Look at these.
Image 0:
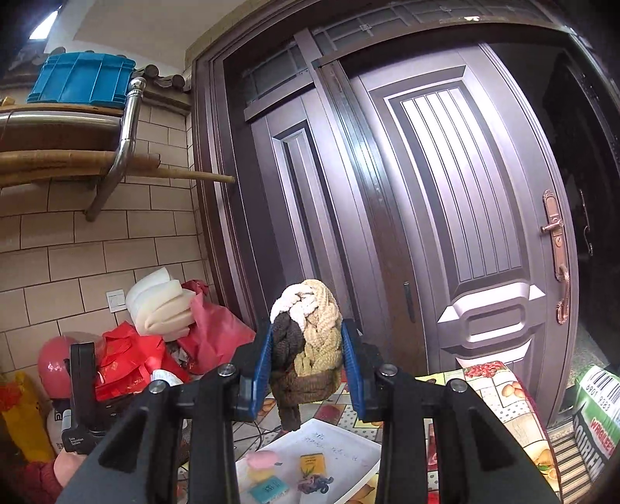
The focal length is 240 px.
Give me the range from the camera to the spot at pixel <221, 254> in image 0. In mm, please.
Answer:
1081 mm or so.
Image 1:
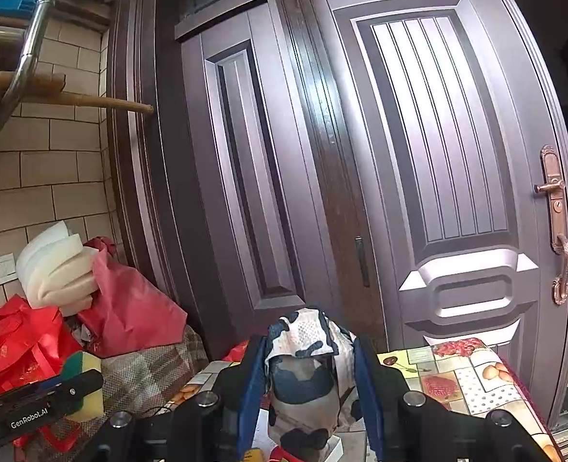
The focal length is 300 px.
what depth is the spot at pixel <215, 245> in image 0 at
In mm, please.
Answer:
About 1090 mm from the camera.
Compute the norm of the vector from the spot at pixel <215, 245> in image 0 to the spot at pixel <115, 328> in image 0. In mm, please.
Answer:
Roughly 616 mm.
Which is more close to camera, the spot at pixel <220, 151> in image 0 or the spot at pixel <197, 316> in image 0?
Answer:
The spot at pixel <197, 316> in image 0 is nearer.
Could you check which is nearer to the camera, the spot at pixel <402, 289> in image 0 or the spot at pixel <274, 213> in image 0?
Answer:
The spot at pixel <402, 289> in image 0 is closer to the camera.
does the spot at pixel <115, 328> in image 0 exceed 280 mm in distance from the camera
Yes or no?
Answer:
Yes.
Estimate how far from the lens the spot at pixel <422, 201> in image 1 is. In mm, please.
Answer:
879 mm, roughly.
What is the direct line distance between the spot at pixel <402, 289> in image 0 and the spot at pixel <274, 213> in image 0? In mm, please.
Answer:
About 711 mm apart.
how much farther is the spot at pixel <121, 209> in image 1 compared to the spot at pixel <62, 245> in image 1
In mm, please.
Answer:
That's about 371 mm.
